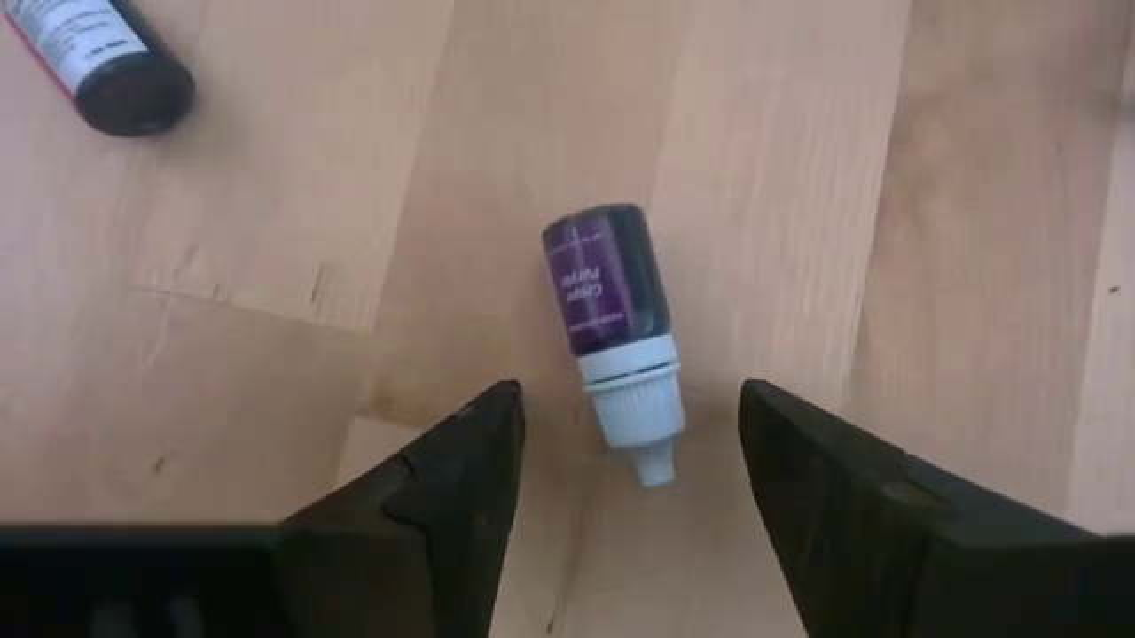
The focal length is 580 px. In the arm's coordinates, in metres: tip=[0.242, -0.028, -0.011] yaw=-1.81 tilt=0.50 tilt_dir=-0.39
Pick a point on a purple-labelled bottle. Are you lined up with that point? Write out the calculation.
Purple-labelled bottle: pixel (596, 241)
Spot straight below the gripper: (622, 416)
Error right in the picture ≈ -0.007 m
Error up in the picture ≈ 0.029 m
Picture right, in the arm's axes = (cos(yaw), sin(yaw)) = (cos(-1.81), sin(-1.81)) = (-0.237, -0.972)
Picture up, in the arm's axes = (-sin(yaw), cos(yaw)) = (0.972, -0.237)
Move = error right * picture right + error up * picture up = -0.007 * (-0.237, -0.972) + 0.029 * (0.972, -0.237) = (0.030, 0.000) m
Goal = tip + move = (0.242, -0.028) + (0.030, 0.000) = (0.272, -0.028) m
Length of the move = sqrt(0.030^2 + 0.000^2) = 0.030 m
Lined up (within 0.02 m)? 0.030 >= 0.02, so no
